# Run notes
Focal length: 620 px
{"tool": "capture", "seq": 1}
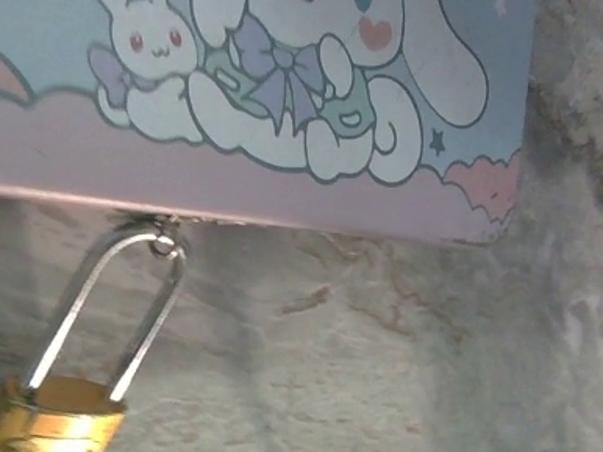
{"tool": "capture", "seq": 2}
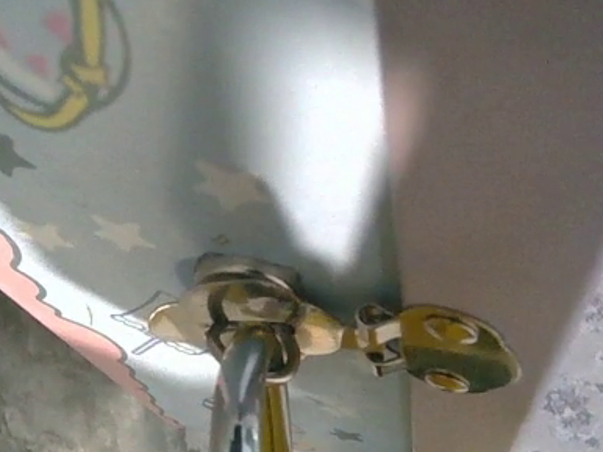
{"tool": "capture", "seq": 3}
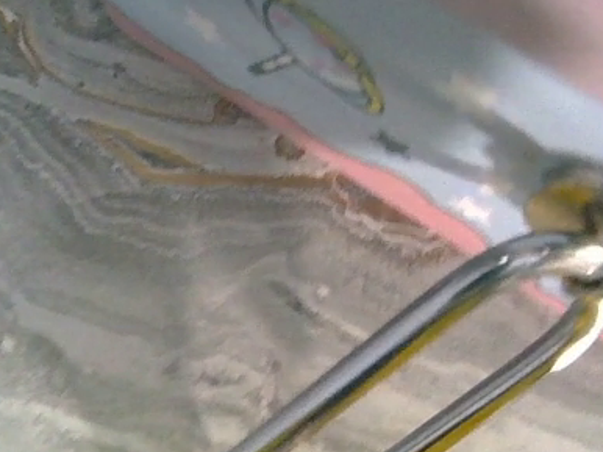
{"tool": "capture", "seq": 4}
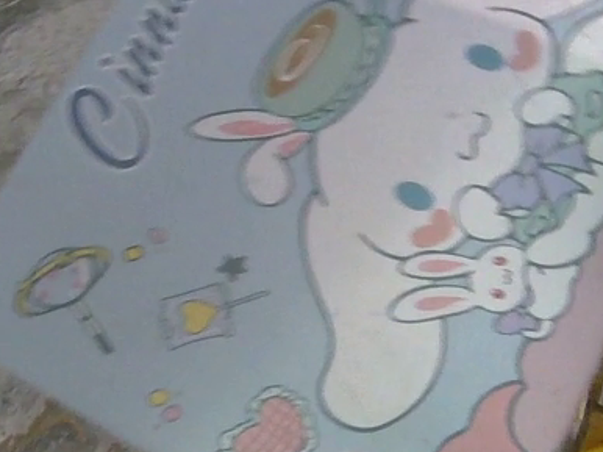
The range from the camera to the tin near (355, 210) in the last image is 13.0 centimeters.
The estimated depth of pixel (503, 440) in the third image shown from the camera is 10.3 centimeters.
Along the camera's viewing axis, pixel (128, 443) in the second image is 15.9 centimeters out.
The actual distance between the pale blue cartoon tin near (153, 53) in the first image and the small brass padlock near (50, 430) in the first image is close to 8.9 centimeters.
